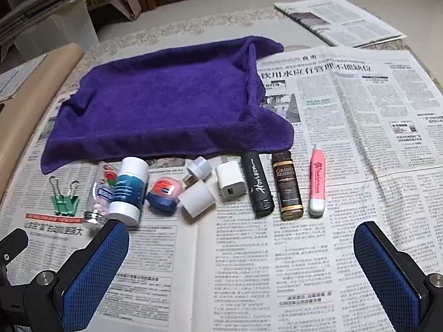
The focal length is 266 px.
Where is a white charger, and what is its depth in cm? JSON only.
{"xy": [229, 185], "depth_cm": 26.3}
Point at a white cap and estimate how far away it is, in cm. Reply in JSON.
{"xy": [199, 199], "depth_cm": 25.6}
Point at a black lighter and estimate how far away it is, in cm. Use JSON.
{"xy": [258, 185], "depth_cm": 27.2}
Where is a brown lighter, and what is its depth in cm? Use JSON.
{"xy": [287, 187], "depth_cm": 26.6}
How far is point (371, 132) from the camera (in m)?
0.305
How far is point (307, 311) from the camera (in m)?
0.194
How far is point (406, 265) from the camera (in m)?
0.070
